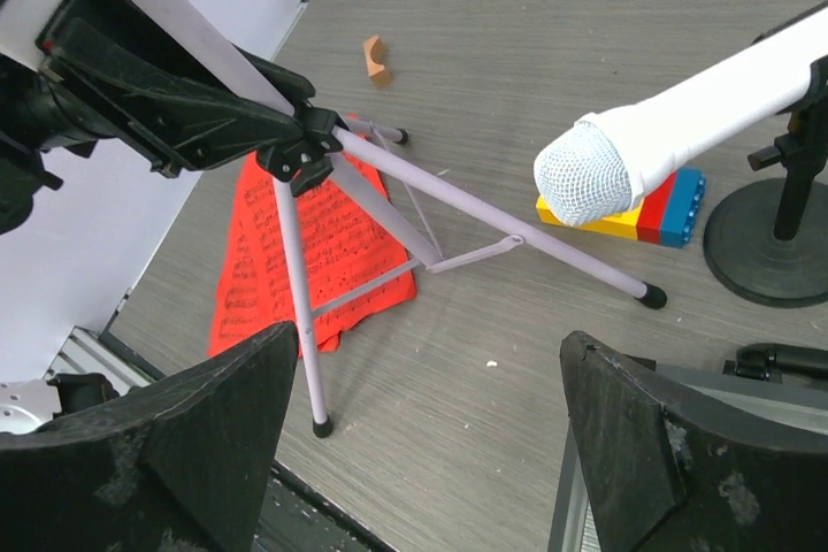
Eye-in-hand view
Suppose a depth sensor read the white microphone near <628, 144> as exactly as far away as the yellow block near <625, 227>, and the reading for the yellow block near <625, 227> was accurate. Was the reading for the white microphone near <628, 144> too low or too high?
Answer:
too high
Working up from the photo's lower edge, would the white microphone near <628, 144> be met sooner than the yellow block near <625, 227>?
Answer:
no
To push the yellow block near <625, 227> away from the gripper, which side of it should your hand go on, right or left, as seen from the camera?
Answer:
left
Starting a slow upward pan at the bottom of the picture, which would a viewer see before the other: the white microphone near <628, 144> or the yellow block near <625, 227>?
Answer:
the yellow block
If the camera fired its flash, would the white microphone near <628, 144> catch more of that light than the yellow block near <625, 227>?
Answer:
yes
